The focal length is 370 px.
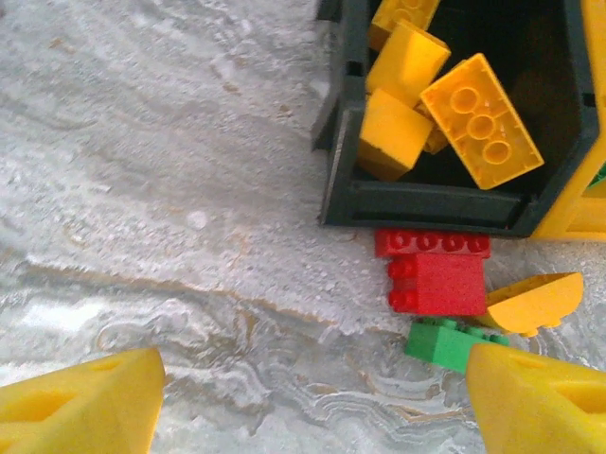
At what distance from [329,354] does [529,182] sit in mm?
140

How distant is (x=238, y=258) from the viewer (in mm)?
206

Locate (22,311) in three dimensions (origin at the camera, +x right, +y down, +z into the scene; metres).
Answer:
(-0.142, 0.042, 0.182)

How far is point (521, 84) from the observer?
0.663 ft

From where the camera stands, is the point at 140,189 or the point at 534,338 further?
the point at 534,338

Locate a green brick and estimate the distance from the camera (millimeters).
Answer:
[440,342], 185 millimeters

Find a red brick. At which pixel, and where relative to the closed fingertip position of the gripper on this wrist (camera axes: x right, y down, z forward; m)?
(436, 274), offset (0.065, -0.011, 0.099)

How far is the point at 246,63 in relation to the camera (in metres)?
0.229

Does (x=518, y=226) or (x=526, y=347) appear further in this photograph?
(x=526, y=347)

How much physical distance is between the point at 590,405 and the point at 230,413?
0.542ft

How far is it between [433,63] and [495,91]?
1.44 inches

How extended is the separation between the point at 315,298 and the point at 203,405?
0.263 feet

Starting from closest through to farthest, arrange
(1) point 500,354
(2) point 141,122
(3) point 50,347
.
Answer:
(1) point 500,354 → (3) point 50,347 → (2) point 141,122

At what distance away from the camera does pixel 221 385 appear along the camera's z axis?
192mm

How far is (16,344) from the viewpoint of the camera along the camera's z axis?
17.9 cm

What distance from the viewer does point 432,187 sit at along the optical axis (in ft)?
0.603

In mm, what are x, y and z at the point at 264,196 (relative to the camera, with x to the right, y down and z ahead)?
(-25, -18, 215)

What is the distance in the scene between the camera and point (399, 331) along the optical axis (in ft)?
0.704

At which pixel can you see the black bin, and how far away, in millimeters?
(426, 203), 187 millimeters

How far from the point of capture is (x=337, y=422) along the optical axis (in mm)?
199
